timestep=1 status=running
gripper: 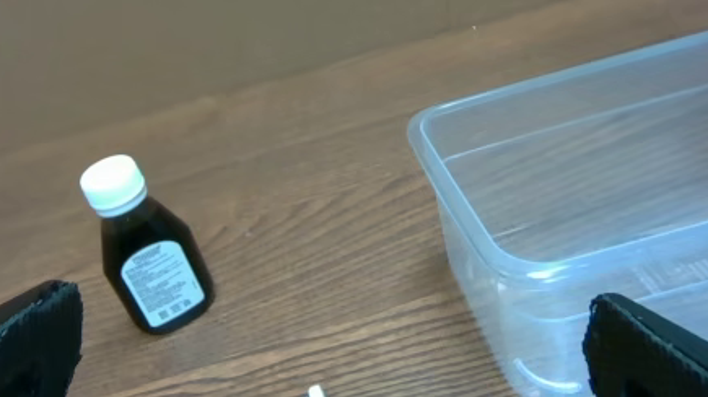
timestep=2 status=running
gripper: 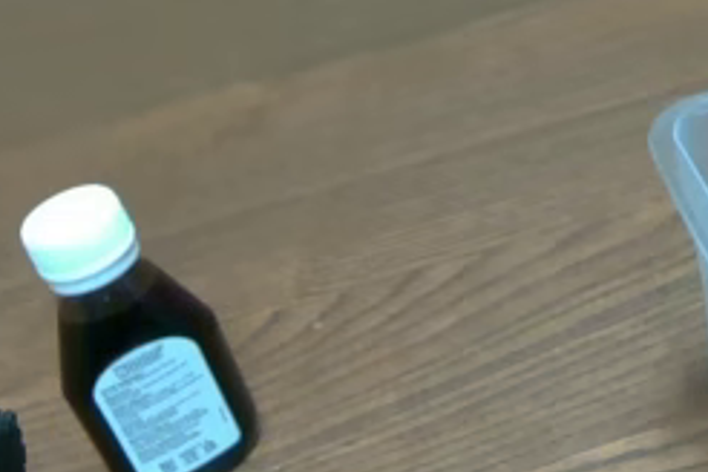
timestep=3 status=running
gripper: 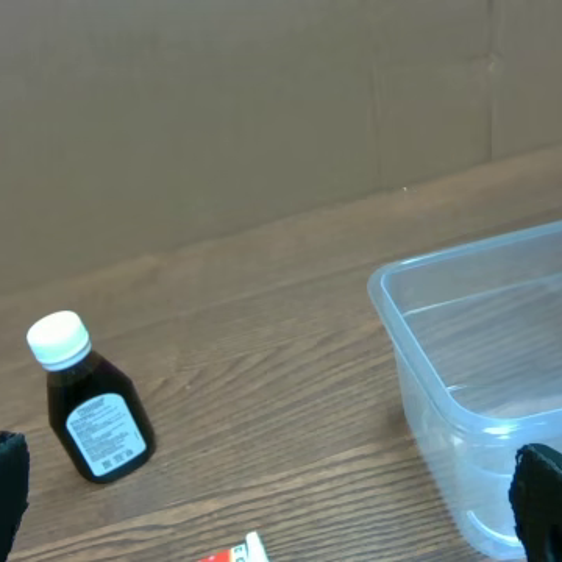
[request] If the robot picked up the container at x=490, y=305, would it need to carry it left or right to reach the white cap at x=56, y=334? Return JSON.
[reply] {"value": "left"}
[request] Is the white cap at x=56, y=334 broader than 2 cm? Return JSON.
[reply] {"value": true}
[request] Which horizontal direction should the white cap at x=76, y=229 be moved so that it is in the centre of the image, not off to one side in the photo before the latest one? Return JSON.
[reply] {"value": "right"}
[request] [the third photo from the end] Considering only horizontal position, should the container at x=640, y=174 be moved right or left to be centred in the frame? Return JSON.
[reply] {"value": "left"}
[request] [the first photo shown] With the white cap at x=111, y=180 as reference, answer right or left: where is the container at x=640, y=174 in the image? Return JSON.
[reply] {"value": "right"}
